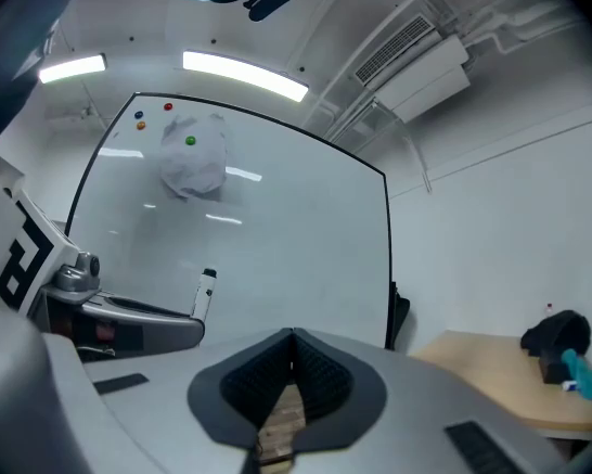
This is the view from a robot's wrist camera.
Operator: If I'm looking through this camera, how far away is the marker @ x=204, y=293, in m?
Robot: 0.142 m
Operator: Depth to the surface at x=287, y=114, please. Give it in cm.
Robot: 193.7 cm
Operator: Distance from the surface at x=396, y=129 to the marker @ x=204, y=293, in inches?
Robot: 104.6 in
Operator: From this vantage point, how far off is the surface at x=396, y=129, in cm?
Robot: 180.6 cm
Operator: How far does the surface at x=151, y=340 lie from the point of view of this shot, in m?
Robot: 0.080 m
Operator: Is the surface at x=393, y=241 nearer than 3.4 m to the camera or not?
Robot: yes
